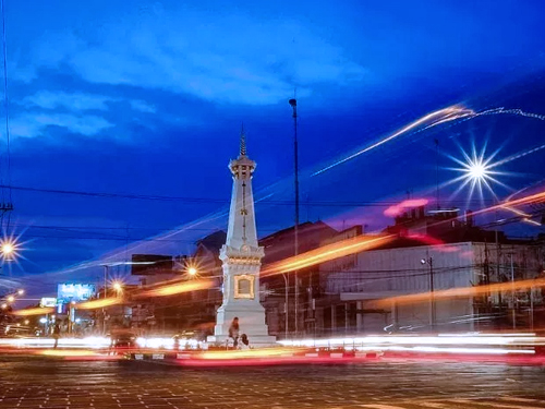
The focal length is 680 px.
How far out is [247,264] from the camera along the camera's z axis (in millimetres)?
34008

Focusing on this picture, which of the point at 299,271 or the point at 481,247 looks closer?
the point at 481,247

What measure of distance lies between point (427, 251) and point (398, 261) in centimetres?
283

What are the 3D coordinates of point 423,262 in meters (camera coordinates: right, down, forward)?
(11.02, 4.22, 49.15)

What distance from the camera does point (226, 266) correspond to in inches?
1340

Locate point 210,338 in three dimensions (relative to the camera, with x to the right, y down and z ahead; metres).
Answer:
(-3.01, 6.57, 33.24)

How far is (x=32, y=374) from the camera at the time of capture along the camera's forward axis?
60.4 ft

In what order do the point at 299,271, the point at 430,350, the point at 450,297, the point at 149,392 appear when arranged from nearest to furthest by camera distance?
1. the point at 149,392
2. the point at 430,350
3. the point at 450,297
4. the point at 299,271

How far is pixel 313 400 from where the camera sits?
11268 mm

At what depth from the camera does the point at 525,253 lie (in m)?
49.3

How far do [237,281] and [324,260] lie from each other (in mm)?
23980

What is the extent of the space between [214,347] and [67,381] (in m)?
14.6

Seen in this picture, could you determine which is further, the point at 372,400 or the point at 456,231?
the point at 456,231

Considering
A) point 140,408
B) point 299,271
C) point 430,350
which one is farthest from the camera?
point 299,271

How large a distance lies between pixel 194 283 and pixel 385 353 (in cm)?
3951

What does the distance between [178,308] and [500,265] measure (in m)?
39.8

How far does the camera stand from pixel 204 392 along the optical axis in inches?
510

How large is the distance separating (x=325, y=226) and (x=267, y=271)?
27.7 feet

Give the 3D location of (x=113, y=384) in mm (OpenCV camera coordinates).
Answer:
(-3468, 3936, 14901)

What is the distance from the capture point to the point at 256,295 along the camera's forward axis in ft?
112

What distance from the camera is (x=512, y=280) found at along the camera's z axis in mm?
46268

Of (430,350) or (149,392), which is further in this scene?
(430,350)

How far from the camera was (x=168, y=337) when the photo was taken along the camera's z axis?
155ft
